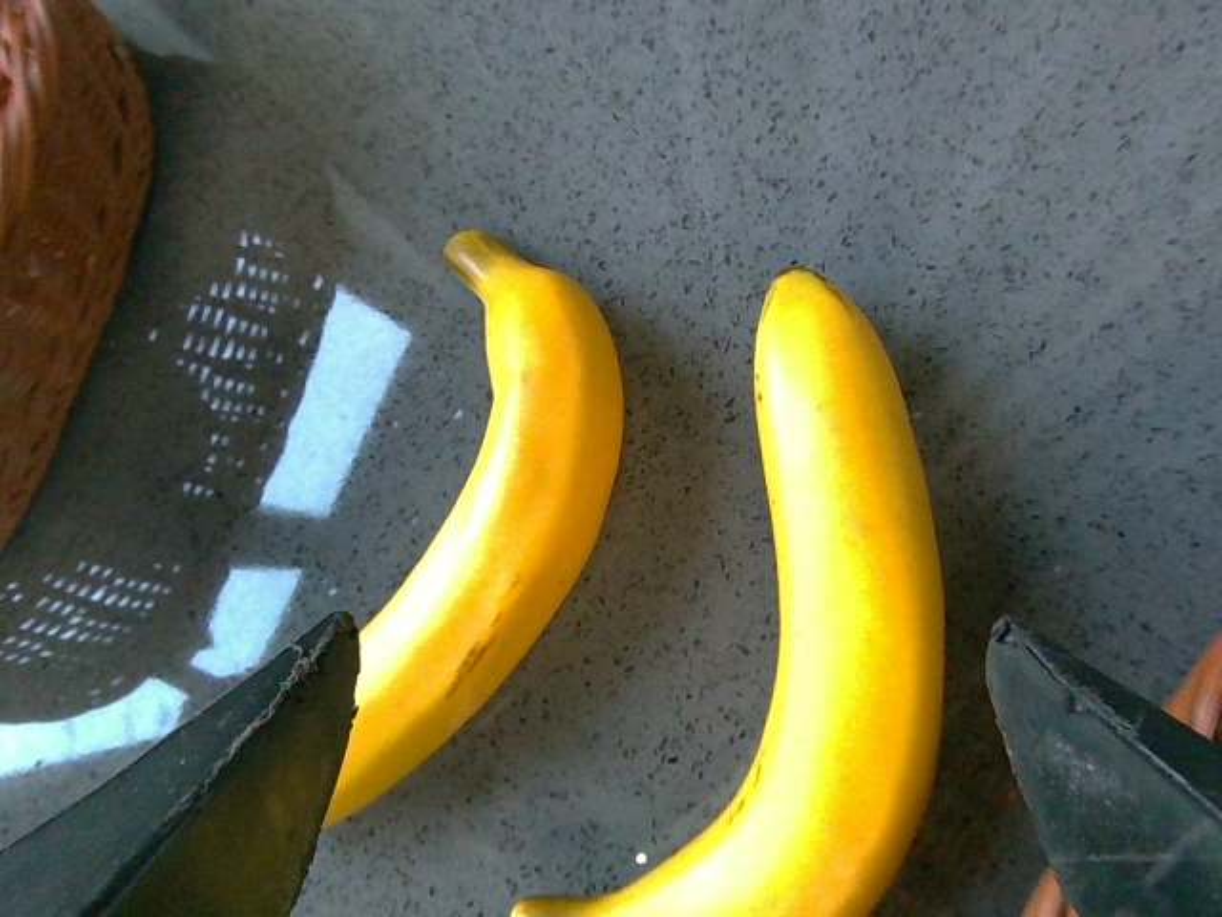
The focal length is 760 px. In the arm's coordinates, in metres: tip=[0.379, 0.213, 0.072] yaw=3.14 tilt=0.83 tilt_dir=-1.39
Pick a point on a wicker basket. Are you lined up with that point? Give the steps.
Wicker basket: pixel (73, 106)
Spot straight below the gripper: (721, 668)
Offset right in the picture ≈ -0.189 m
Offset up in the picture ≈ 0.164 m
Picture right, in the arm's axes = (cos(yaw), sin(yaw)) = (cos(3.14), sin(3.14)) = (-1.000, 0.002)
Picture up, in the arm's axes = (-sin(yaw), cos(yaw)) = (-0.002, -1.000)
Move = offset right × picture right + offset up × picture up = -0.189 × (-1.000, 0.002) + 0.164 × (-0.002, -1.000) = (0.189, -0.164) m
Target = tip + move = (0.379, 0.213) + (0.189, -0.164) = (0.568, 0.049) m
Length of the move = √(0.189² + (-0.164)²) = 0.250 m
Lined up (within 0.02 m)? 0.250 ≥ 0.02, so no
